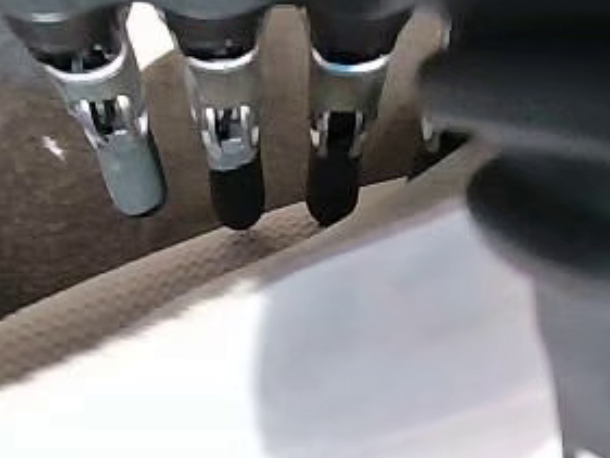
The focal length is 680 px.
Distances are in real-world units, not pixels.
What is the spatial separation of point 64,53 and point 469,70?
0.259ft

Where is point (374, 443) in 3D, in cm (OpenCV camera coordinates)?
(1.6, 4.7, 14.6)

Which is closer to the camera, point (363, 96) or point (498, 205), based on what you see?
point (498, 205)

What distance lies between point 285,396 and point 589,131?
96 millimetres

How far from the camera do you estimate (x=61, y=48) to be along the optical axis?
0.12 metres

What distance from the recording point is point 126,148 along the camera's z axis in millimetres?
151

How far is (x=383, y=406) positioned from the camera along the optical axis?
146 mm

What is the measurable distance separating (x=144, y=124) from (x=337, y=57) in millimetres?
42

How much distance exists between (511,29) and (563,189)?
15 millimetres

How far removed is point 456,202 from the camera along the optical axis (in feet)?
0.46

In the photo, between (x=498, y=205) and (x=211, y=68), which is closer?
(x=498, y=205)

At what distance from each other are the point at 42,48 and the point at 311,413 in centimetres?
8.6

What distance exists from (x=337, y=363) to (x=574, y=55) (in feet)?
0.31

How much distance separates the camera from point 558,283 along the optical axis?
0.07 m

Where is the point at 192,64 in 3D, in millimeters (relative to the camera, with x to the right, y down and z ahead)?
(-24, -33, 148)

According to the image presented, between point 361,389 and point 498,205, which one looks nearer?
point 498,205

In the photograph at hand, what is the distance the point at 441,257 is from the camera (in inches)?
5.64

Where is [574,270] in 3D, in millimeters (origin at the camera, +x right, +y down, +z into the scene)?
(25, 4, 68)

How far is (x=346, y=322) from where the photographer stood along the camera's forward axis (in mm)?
143

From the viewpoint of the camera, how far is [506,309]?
145mm

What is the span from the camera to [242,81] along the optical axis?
0.15 meters
